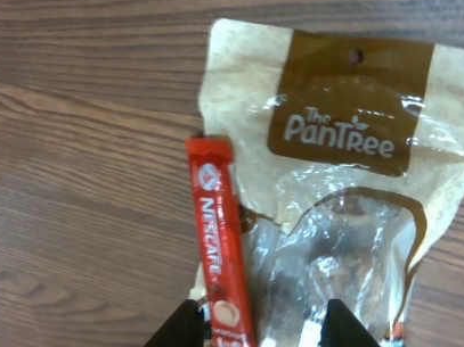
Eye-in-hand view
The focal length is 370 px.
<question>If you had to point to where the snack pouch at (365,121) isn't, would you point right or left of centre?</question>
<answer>Left</answer>
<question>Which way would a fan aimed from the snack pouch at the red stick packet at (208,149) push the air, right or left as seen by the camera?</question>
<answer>Left</answer>
